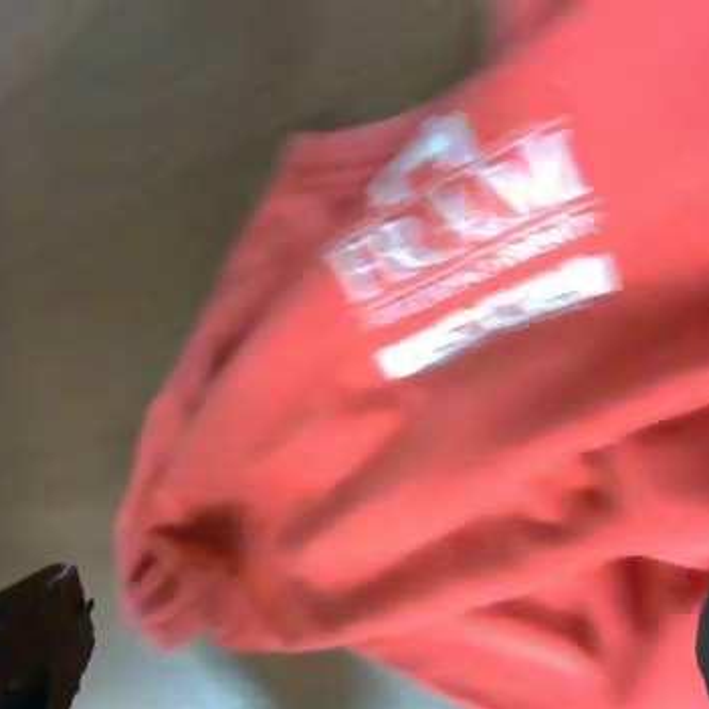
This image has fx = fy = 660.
| Euclidean distance to the shirt at pixel (665, 364) from fingertips | 154 mm. |
